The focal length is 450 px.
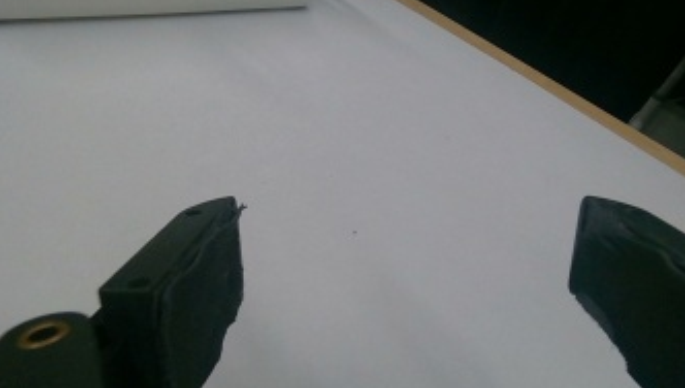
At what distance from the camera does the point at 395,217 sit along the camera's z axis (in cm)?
23.2

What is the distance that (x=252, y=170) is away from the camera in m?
0.233

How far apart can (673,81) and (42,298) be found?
174.1 cm

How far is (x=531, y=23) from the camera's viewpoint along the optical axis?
5.298ft

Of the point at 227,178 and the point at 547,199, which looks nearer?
the point at 227,178

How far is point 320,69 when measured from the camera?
33.5 centimetres

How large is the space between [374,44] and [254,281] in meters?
0.278

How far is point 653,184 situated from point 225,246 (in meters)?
0.357

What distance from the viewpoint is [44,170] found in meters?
0.202

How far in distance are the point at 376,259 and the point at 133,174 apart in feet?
0.391

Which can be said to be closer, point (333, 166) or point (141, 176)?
point (141, 176)

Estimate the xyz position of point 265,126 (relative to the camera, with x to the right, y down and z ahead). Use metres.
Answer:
(-0.045, -0.039, 0.264)

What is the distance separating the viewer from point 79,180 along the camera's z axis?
20.2 cm

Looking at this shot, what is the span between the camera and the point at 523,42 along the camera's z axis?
168.2 cm

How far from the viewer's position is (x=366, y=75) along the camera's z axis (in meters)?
0.345

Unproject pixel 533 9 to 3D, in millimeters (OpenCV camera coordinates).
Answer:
(673, -651, 1538)

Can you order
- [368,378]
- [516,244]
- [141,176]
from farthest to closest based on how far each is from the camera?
[516,244]
[141,176]
[368,378]

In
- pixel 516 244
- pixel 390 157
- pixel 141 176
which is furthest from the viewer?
pixel 390 157

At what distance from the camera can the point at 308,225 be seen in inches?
8.40

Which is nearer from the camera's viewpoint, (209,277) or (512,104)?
(209,277)

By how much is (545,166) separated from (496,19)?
1358 millimetres

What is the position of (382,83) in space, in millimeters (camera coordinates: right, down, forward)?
(31, -85, 343)

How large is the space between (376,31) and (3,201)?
32.6cm
